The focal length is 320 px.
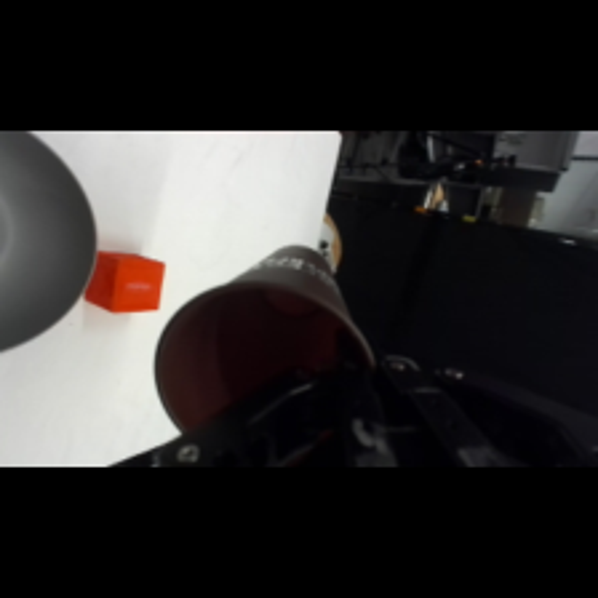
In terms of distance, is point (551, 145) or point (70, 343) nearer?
point (70, 343)

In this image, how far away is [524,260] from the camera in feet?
3.55

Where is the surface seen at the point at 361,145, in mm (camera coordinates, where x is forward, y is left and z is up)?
(2312, -441, 1132)

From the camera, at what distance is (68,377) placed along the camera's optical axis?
0.36 metres

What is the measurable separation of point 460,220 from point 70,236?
1.23 meters

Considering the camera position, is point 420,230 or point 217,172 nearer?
point 217,172

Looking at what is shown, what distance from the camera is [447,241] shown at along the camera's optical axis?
3.955 ft

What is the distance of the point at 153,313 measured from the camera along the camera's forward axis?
42.5 centimetres

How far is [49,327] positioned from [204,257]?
233 mm

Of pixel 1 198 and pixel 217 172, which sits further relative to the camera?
pixel 217 172

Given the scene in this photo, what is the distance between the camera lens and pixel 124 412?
427 millimetres

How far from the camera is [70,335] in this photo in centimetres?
34.7

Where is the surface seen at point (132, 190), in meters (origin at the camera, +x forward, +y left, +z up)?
(0.362, 0.188, 0.126)

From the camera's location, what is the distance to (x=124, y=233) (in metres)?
0.37

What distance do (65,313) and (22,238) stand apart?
0.08 m

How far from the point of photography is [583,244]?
1.01 m

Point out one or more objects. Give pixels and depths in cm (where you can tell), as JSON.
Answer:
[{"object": "brown cup", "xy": [254, 351]}, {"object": "grey bowl", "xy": [30, 241], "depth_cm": 28.1}, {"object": "orange-red cup", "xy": [124, 281], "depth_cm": 33.0}]

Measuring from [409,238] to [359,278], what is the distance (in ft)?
0.83
